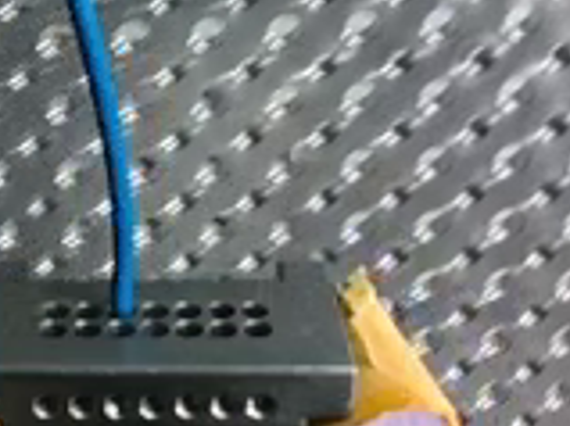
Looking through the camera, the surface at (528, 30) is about 286 millimeters away.
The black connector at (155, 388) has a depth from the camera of 110 millimeters.
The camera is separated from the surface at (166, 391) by 110 millimeters.
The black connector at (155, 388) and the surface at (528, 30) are 202 millimeters apart.
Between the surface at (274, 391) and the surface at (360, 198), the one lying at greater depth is the surface at (360, 198).
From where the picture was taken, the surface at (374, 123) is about 297 millimeters away.
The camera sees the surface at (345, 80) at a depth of 290 millimeters.
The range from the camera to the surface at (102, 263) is 316 millimeters.
